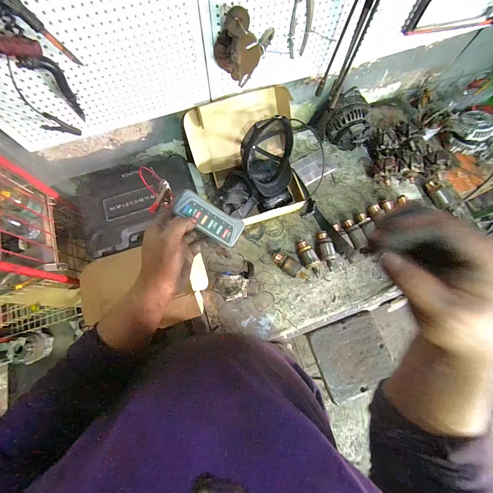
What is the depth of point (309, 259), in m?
0.821
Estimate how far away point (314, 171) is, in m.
0.917
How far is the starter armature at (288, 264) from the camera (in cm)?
81.3
